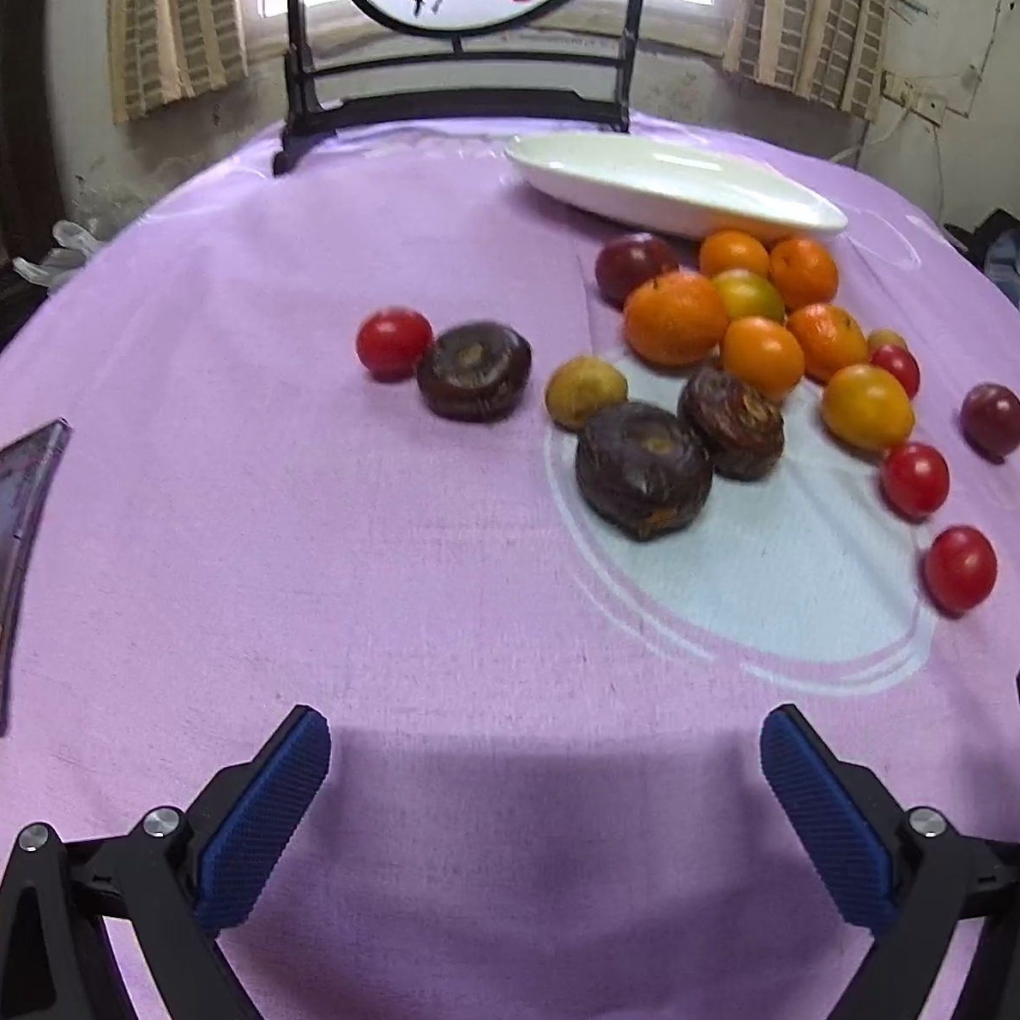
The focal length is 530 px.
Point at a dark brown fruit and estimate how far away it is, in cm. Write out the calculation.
Position in the image: (644, 470)
Edges: (583, 428), (701, 508)
Apparent span = sqrt((701 - 583)**2 + (508 - 428)**2) = 143 px
Real span ~ 4.3 cm
Depth = focal length * real span / apparent span = 530 * 4.3 / 143 = 15.9 cm
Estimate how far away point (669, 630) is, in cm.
14.5
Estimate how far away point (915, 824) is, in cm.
6.1
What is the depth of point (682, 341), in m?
0.190
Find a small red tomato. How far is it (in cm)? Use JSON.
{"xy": [391, 338], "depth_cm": 18.0}
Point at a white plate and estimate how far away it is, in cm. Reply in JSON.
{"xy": [659, 199], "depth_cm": 22.7}
